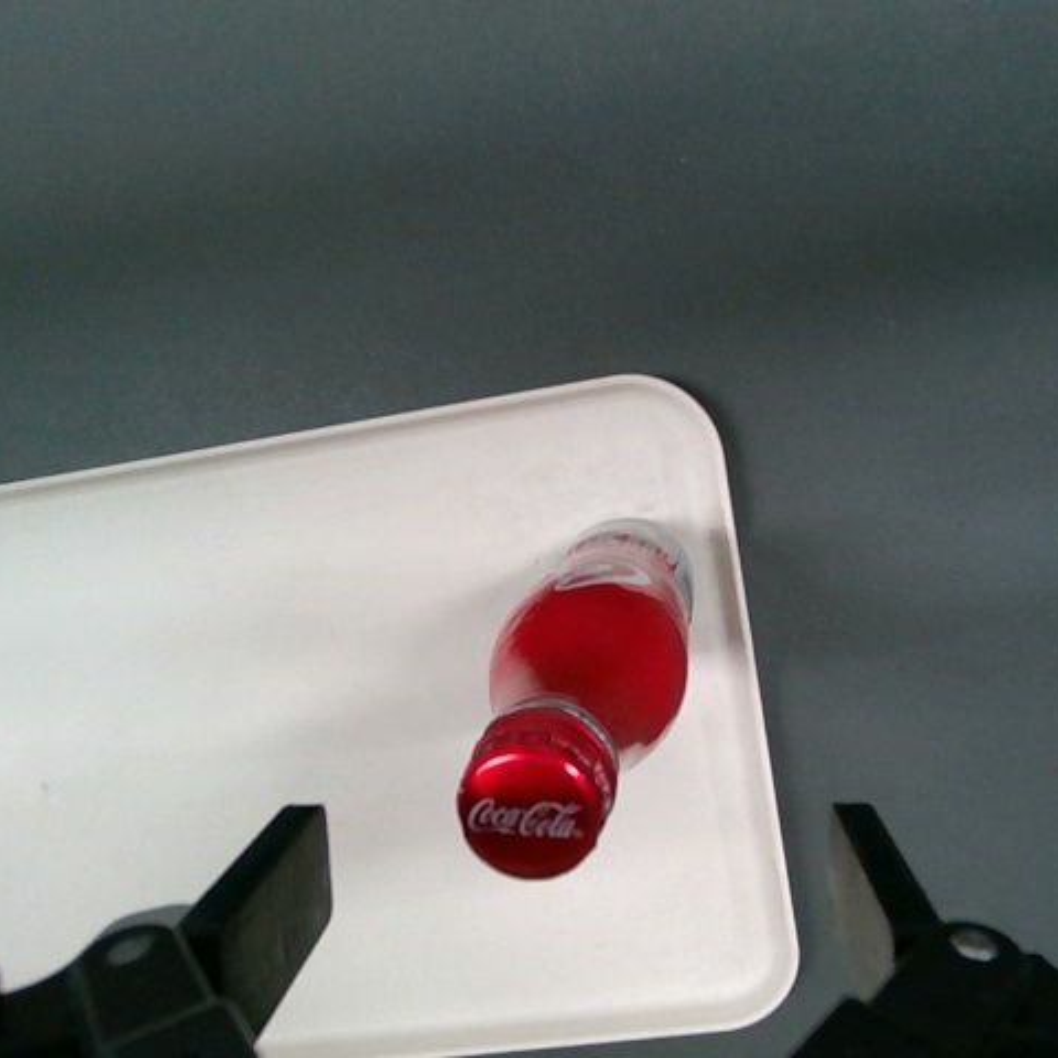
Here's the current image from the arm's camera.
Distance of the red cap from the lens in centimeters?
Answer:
It's 16.6 centimetres away.
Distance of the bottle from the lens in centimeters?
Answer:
It's 21.2 centimetres away.
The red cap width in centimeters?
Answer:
About 2.8 centimetres across.
